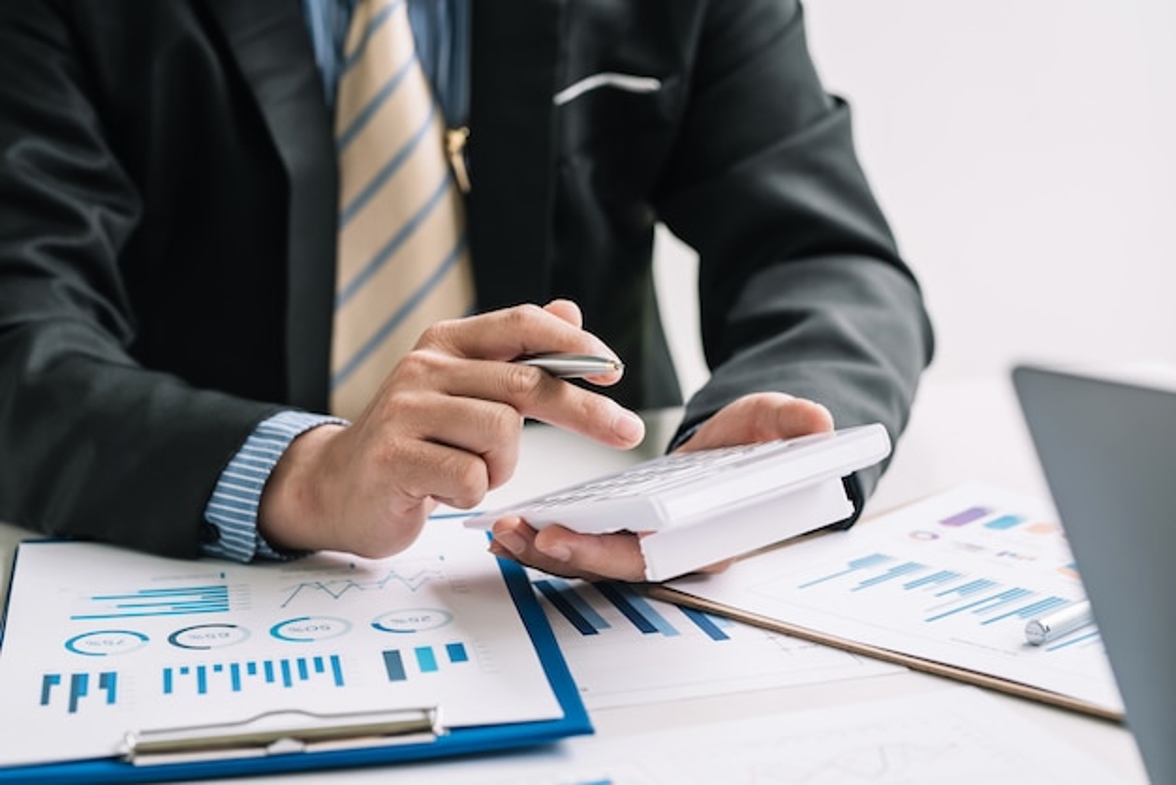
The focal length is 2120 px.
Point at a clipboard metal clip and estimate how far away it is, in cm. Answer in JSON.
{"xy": [282, 735], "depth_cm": 75.3}
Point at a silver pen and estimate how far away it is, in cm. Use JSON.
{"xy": [572, 365], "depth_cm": 87.3}
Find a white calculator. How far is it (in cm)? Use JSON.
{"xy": [696, 483], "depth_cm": 82.8}
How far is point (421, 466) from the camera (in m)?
0.890
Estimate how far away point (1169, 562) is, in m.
0.656
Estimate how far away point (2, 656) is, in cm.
82.4
